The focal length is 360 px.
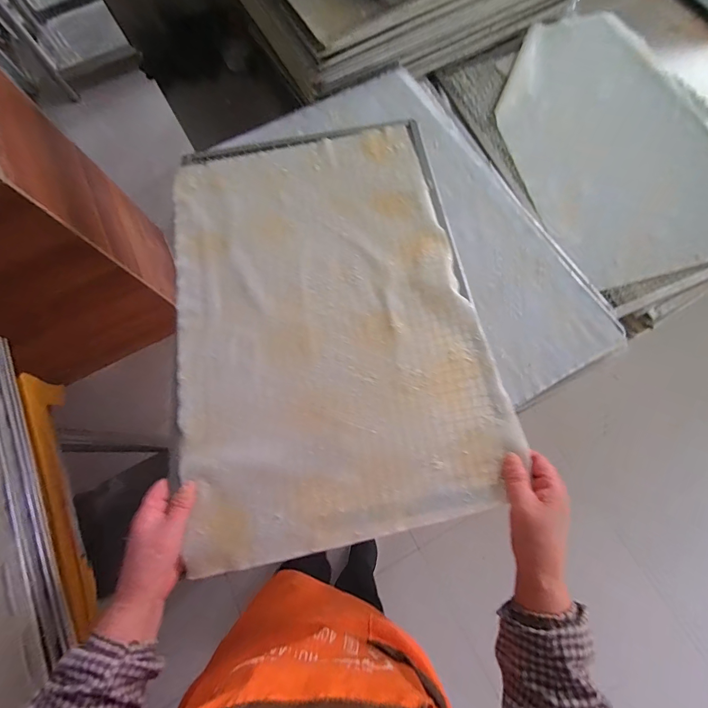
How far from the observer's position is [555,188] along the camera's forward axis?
62.1 centimetres

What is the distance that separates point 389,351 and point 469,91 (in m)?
0.603

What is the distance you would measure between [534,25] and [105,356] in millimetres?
1654

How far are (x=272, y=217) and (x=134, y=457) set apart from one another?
47.60 inches

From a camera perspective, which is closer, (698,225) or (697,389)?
(698,225)

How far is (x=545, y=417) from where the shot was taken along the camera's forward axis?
4.281 ft

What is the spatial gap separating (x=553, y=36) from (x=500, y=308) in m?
0.657

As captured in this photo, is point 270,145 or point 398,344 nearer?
point 398,344

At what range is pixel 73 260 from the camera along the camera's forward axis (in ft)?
3.270

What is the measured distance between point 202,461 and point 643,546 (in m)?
2.054

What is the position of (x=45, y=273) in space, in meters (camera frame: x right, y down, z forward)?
(-0.806, -0.212, 0.994)

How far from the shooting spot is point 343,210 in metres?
0.550

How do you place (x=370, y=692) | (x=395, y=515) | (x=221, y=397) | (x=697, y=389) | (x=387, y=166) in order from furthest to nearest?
(x=697, y=389) > (x=387, y=166) > (x=221, y=397) > (x=395, y=515) > (x=370, y=692)

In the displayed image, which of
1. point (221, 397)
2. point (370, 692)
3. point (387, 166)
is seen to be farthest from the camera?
point (387, 166)

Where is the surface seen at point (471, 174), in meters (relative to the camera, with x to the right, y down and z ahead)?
(0.186, -0.281, 0.557)

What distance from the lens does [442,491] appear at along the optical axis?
384 millimetres

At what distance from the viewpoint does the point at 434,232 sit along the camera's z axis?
50.8cm

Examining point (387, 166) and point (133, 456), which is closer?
point (387, 166)

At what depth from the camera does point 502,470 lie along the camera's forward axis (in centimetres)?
38.4

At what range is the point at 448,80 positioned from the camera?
2.348ft

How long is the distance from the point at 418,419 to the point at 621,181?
0.592 meters

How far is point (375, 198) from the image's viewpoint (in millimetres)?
547

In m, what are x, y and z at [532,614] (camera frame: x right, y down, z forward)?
(0.168, 0.244, 0.336)
